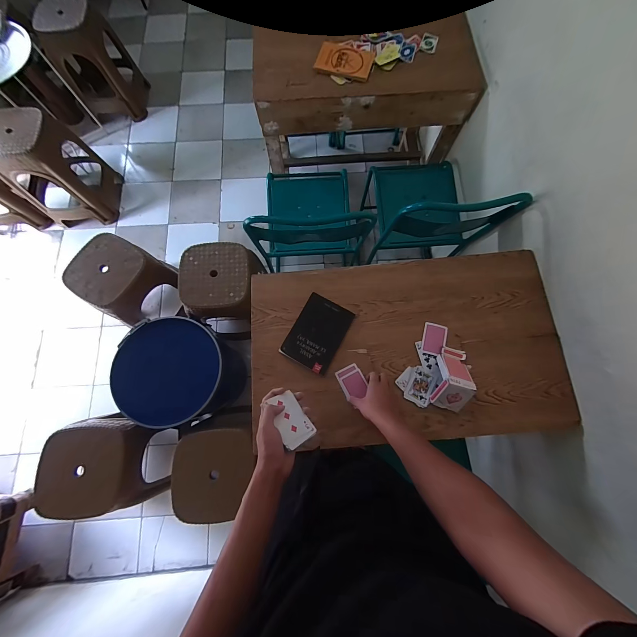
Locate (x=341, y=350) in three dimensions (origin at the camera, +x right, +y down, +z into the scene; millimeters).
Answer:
(60, 85, 742)

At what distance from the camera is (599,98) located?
0.575m

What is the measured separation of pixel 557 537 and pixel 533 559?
838mm

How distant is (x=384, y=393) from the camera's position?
619 mm

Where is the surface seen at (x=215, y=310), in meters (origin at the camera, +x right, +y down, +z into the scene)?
(-0.398, -0.033, 1.075)

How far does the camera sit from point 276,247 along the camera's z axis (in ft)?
3.686

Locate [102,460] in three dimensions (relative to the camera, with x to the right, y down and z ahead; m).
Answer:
(-0.684, 0.451, 0.881)

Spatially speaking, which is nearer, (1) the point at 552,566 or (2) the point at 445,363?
(1) the point at 552,566

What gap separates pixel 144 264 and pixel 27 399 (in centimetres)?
98.3

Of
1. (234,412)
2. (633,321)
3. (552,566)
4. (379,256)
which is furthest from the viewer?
(379,256)

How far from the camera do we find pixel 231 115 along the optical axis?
1704 millimetres

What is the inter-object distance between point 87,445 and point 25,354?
2.822 feet

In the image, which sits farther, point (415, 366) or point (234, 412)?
point (234, 412)

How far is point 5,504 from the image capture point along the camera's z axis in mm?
1051

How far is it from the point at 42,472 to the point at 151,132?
194.4 cm

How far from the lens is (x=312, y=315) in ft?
2.470

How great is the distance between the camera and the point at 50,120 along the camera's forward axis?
123.6 centimetres

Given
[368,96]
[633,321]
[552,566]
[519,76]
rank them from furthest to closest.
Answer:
1. [368,96]
2. [519,76]
3. [633,321]
4. [552,566]

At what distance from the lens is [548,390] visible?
70.8cm

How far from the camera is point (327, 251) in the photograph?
3.677ft

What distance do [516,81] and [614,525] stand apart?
3.822 feet

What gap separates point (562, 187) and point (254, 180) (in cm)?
140.3

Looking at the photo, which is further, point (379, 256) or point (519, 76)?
point (379, 256)
